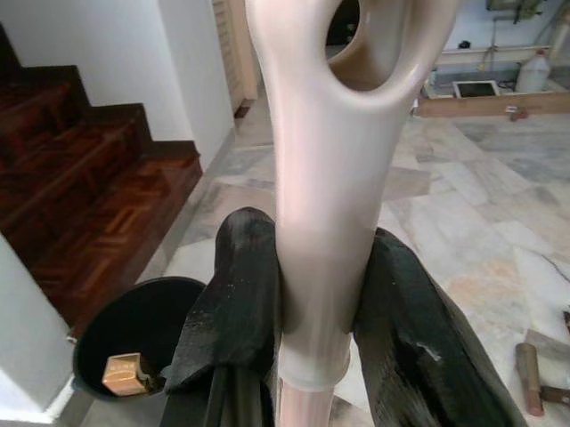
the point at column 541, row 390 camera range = 31 in
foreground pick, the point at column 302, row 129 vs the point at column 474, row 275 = the point at column 302, row 129
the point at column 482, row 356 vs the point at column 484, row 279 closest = the point at column 482, row 356
